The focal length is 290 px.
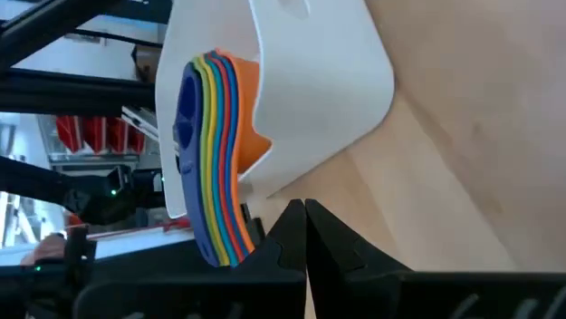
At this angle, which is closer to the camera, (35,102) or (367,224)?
(367,224)

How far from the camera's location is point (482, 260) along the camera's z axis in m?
0.12

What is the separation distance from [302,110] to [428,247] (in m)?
0.09

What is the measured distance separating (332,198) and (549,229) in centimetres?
10.7

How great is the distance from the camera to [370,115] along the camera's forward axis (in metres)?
0.15

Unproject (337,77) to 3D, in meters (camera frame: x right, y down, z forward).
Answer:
(0.023, -0.035, 0.126)

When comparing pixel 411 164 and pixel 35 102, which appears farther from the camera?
pixel 35 102

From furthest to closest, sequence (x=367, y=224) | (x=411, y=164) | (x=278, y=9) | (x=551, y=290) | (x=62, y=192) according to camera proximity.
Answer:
1. (x=62, y=192)
2. (x=367, y=224)
3. (x=411, y=164)
4. (x=278, y=9)
5. (x=551, y=290)

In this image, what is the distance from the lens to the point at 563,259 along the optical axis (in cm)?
9.5

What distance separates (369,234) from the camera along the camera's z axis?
0.535 ft

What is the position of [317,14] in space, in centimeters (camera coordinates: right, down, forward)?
(1.5, -6.4, 13.0)

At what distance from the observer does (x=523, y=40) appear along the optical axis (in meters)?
0.10

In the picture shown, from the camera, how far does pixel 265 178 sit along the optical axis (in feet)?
0.61

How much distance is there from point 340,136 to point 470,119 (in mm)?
58

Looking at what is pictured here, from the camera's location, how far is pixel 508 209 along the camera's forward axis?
4.21 inches

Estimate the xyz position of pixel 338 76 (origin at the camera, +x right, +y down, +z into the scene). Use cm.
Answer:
(2.4, -3.5, 12.6)

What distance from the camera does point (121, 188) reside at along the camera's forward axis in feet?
1.55

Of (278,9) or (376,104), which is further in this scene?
(376,104)

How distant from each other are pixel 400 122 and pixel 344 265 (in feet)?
0.34

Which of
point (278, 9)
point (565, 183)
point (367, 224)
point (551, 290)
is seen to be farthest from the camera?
point (367, 224)

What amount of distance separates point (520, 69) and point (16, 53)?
33.4 centimetres

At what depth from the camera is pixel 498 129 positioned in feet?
0.36

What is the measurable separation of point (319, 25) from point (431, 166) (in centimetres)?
7.9
